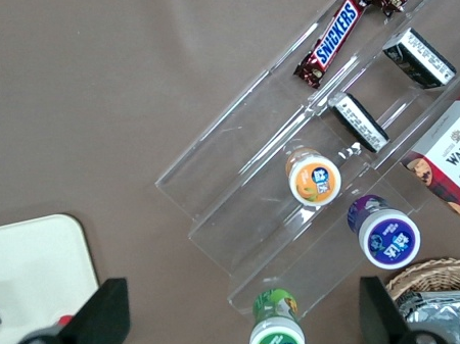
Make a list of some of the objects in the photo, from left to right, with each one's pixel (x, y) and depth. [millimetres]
- chocolate candy bar: [346, 106], 442 mm
- white bottle purple cap: [390, 240], 373 mm
- chocolate candy bar: [411, 52], 431 mm

